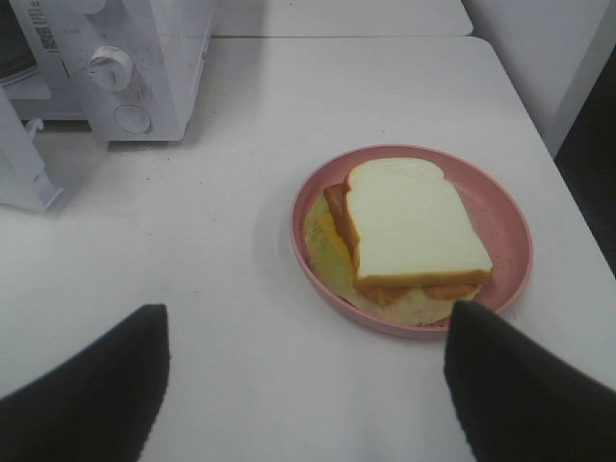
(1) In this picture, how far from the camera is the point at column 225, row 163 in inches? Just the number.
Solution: 20.5
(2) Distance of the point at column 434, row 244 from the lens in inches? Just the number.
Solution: 15.2
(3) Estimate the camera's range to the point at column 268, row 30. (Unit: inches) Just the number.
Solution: 27.8
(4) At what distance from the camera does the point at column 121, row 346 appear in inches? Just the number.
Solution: 3.6
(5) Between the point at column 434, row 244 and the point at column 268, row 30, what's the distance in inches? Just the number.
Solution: 18.2
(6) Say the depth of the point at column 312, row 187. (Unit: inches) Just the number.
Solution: 18.2
